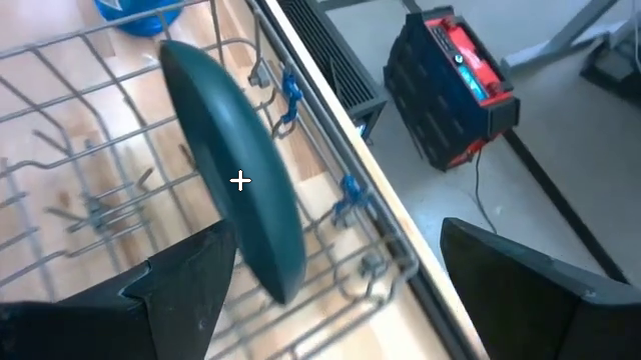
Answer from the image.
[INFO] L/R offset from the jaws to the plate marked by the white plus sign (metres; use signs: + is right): -0.048
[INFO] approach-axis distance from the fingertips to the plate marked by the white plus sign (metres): 0.050
